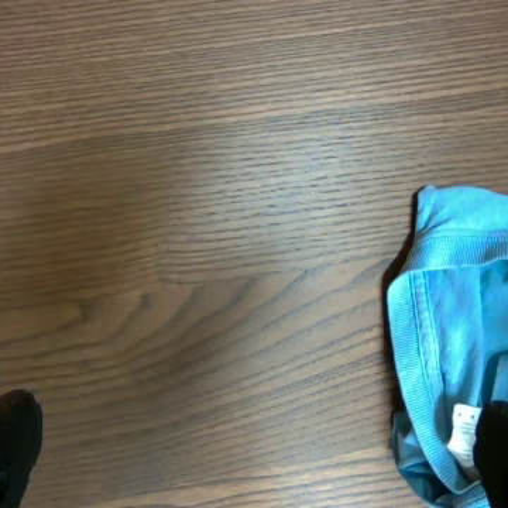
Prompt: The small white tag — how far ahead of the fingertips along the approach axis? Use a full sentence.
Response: Moving straight along its axis, the tool tip reaches the level of the small white tag after 11.4 cm.

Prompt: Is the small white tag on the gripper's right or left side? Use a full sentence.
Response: The lateral correction needed for the small white tag is to the right.

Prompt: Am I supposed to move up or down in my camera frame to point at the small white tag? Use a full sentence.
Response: In my own camera frame, to point at the small white tag I have to go down.

